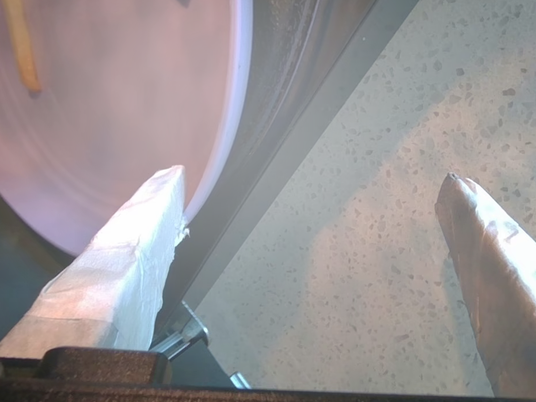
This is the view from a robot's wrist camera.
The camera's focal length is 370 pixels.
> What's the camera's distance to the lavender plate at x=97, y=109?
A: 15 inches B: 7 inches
B
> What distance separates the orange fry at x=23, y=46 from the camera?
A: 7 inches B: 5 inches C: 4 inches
A
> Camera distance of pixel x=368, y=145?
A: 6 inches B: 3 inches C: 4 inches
A
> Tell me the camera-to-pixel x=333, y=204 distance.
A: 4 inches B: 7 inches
B
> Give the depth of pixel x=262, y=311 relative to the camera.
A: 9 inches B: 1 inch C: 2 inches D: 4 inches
A
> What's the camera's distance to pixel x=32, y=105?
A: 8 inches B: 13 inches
A
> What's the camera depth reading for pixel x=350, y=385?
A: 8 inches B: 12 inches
A
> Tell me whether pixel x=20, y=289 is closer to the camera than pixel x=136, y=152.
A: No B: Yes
A
